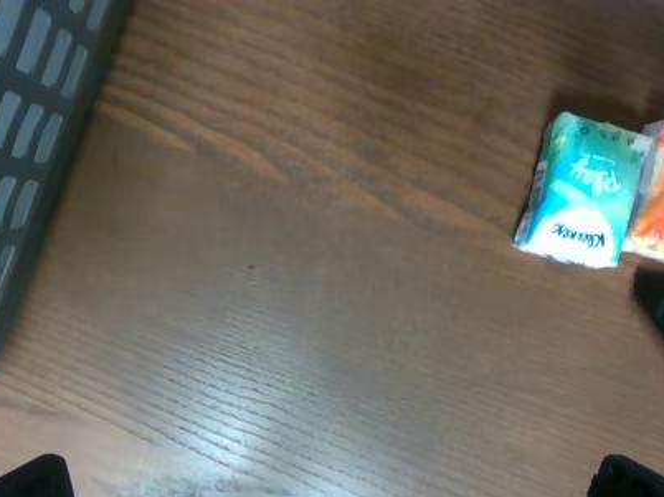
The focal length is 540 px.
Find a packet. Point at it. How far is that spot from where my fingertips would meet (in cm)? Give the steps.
Where the fingertips would meet: at (321, 488), depth ≈ 9.5 cm
Packet: at (588, 172), depth ≈ 28.1 cm
Ahead = object depth − fingertip depth = 28.1 − 9.5 = 18.6 cm
Right of the fingertips ≈ 13.9 cm
Down from the fingertips ≈ -10.0 cm
Straight-line distance = √(ahead² + right² + down²) = √(18.6² + 13.9² + (-10.0)²) = 25.3 cm
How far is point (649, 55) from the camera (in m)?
0.308
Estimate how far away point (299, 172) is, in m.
0.320
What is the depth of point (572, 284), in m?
0.320
